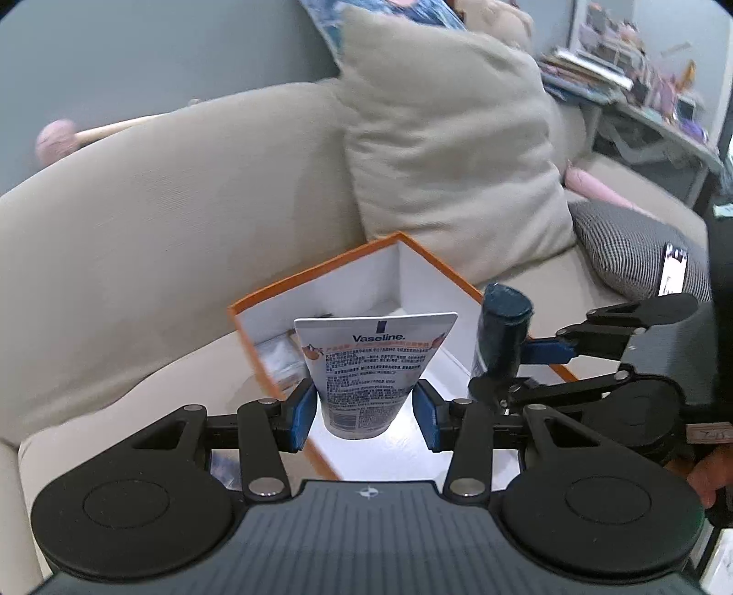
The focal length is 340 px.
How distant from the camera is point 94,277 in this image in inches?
11.91

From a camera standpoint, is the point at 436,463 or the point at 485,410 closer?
the point at 485,410

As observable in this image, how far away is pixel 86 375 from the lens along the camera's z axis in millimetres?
321

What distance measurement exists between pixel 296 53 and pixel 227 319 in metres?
0.474

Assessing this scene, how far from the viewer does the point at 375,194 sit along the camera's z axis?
1.330ft

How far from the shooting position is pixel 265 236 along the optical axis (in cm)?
41.4

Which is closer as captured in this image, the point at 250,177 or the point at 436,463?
the point at 436,463

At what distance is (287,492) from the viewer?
0.060 metres

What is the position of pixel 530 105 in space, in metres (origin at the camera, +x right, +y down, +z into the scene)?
(0.245, -0.310, 0.412)

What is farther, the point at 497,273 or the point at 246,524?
the point at 497,273

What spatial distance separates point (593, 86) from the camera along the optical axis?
0.667 metres

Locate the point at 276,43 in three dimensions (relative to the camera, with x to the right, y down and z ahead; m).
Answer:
(-0.159, -0.456, 0.441)

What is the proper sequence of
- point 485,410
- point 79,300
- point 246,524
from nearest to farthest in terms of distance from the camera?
point 246,524, point 485,410, point 79,300

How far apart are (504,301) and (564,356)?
0.062 meters

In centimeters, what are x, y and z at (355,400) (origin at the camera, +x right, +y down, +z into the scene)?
(-0.5, 3.5, 12.8)

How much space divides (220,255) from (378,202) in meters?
0.206

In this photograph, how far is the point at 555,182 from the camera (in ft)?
1.618

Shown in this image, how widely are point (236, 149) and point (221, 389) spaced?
0.936 ft

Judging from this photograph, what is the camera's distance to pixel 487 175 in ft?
1.397

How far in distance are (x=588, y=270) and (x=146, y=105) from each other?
0.783m

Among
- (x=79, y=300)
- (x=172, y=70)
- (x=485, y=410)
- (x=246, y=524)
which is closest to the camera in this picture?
(x=246, y=524)

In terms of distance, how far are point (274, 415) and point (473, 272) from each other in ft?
1.312

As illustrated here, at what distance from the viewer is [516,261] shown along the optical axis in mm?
471
